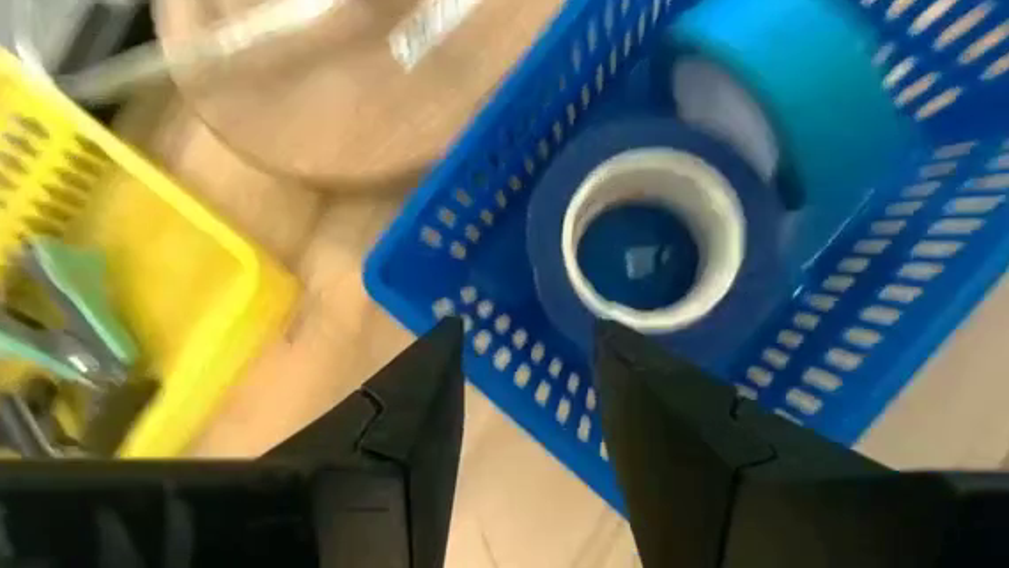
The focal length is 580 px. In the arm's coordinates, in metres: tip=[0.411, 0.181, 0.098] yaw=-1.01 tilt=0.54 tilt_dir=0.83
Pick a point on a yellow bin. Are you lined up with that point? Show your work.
Yellow bin: at (23, 170)
Spot straight below the gripper: (547, 358)
Error right in the picture: about -0.170 m
Error up in the picture: about 0.061 m
Picture right, in the arm's axes = (cos(yaw), sin(yaw)) = (cos(-1.01), sin(-1.01)) = (0.532, -0.847)
Picture up, in the arm's axes = (-sin(yaw), cos(yaw)) = (0.847, 0.532)
Move = error right * picture right + error up * picture up = -0.170 * (0.532, -0.847) + 0.061 * (0.847, 0.532) = (-0.039, 0.176) m
Goal = tip + move = (0.411, 0.181) + (-0.039, 0.176) = (0.372, 0.357) m
Distance to move = sqrt((-0.039)^2 + 0.176^2) = 0.180 m
Lined up (within 0.02 m)? 0.180 >= 0.02, so no
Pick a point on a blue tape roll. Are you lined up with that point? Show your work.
Blue tape roll: at (708, 340)
Spot straight below the gripper: (547, 358)
Error right in the picture: about 0.043 m
Error up in the picture: about 0.005 m
Picture right, in the arm's axes = (cos(yaw), sin(yaw)) = (cos(-1.01), sin(-1.01)) = (0.532, -0.847)
Picture up, in the arm's axes = (-sin(yaw), cos(yaw)) = (0.847, 0.532)
Move = error right * picture right + error up * picture up = 0.043 * (0.532, -0.847) + 0.005 * (0.847, 0.532) = (0.027, -0.034) m
Goal = tip + move = (0.411, 0.181) + (0.027, -0.034) = (0.438, 0.147) m
Distance to move = sqrt(0.027^2 + (-0.034)^2) = 0.043 m
Lined up (within 0.02 m)? 0.043 >= 0.02, so no
